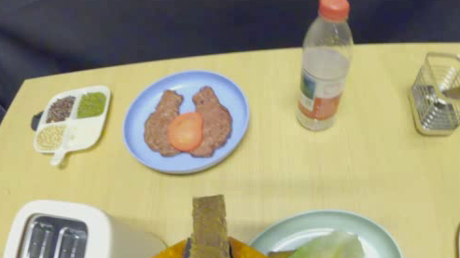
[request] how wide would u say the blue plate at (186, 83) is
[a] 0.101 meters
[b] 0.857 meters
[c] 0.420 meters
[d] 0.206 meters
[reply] [d] 0.206 meters
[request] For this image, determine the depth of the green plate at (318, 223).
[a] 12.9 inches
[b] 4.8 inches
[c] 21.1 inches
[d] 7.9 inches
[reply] [a] 12.9 inches
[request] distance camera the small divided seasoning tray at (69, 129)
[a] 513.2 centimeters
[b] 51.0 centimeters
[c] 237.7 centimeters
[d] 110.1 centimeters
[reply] [b] 51.0 centimeters
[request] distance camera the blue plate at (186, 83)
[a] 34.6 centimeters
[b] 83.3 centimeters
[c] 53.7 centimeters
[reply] [c] 53.7 centimeters
